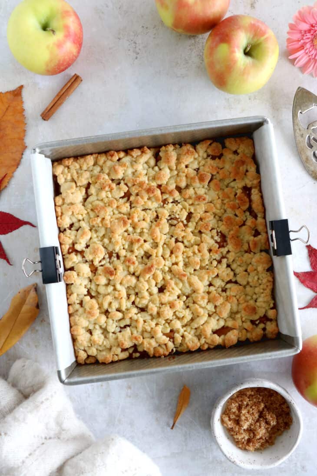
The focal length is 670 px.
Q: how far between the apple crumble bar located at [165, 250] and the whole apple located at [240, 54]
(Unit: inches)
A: 7.6 inches
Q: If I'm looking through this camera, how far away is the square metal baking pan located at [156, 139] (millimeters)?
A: 622 millimeters
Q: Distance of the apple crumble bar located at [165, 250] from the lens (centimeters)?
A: 62.6 centimeters
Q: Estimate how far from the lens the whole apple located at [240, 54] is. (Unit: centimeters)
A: 61.9 centimeters
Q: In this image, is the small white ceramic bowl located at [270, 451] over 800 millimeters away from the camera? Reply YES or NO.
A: NO
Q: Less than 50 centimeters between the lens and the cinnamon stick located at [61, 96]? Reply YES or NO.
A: NO
